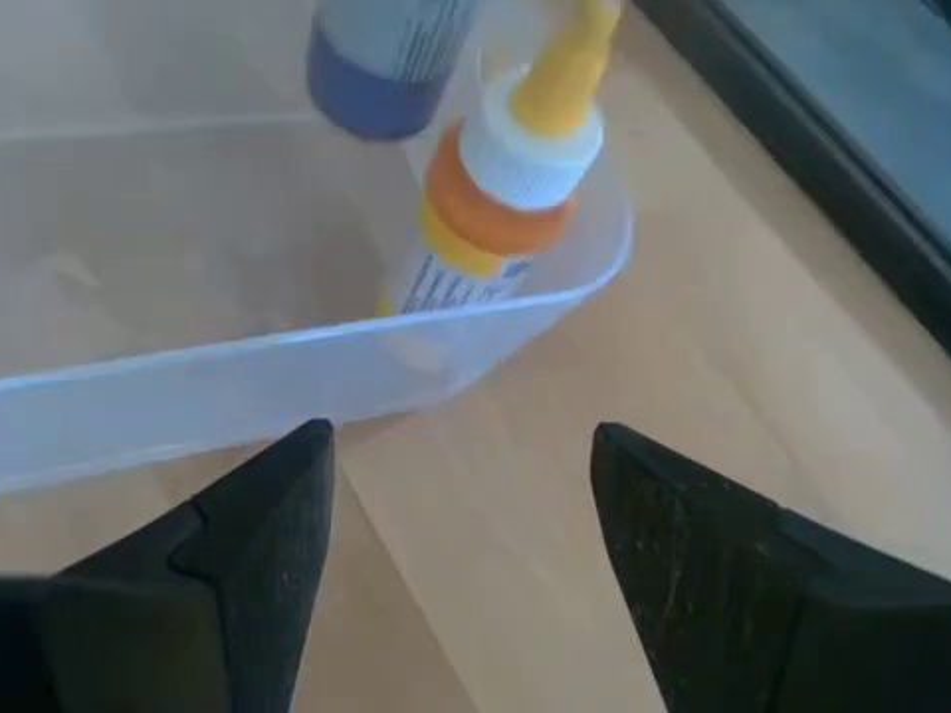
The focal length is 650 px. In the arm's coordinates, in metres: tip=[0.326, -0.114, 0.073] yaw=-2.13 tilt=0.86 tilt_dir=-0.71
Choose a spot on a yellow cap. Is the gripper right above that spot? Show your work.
Yellow cap: pixel (553, 96)
Going straight down, the gripper lands at: (388, 560)
Error right in the image: about 0.013 m
Error up in the image: about 0.066 m
Image right, in the arm's axes = (cos(yaw), sin(yaw)) = (cos(-2.13), sin(-2.13)) = (-0.531, -0.848)
Image up, in the arm's axes = (-sin(yaw), cos(yaw)) = (0.848, -0.531)
Move = error right * image right + error up * image up = 0.013 * (-0.531, -0.848) + 0.066 * (0.848, -0.531) = (0.049, -0.046) m
Target = tip + move = (0.326, -0.114) + (0.049, -0.046) = (0.375, -0.160) m
Length of the move = sqrt(0.049^2 + (-0.046)^2) = 0.067 m
Lined up (within 0.02 m)? 0.067 >= 0.02, so no
